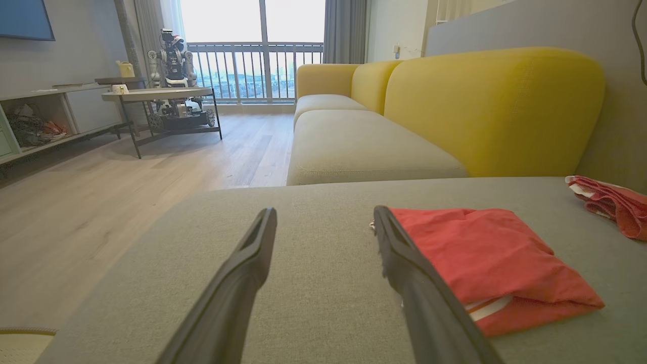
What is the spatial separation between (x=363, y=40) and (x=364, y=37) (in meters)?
0.04

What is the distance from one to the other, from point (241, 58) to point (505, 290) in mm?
4263

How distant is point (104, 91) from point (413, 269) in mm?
3028

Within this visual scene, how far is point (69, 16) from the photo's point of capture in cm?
209.5

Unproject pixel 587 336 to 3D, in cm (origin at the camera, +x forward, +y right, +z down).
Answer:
(22.3, 25.8, 14.2)

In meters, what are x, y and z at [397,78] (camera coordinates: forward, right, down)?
(1.463, 0.437, -0.680)

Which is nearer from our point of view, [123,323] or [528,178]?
[123,323]

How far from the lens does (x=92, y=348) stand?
22.1cm

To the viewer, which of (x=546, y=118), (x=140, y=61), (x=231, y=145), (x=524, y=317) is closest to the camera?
(x=524, y=317)

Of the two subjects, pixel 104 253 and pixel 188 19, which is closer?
pixel 104 253

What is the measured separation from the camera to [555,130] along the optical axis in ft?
2.18

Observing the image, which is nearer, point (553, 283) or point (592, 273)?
point (553, 283)

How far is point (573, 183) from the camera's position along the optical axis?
431 millimetres

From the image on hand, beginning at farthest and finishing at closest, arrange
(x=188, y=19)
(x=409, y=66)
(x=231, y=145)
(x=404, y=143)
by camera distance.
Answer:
(x=188, y=19), (x=231, y=145), (x=409, y=66), (x=404, y=143)

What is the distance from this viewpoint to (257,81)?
12.473 feet

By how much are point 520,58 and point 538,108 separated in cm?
14.5

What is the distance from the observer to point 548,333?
22.8cm

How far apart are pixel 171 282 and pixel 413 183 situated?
1.504 feet

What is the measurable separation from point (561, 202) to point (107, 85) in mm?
3120

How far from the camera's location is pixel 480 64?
2.580ft

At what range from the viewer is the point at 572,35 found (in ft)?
2.40

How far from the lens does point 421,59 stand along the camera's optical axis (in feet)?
4.29

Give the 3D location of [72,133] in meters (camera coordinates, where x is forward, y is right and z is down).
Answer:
(1.865, -1.999, -0.471)
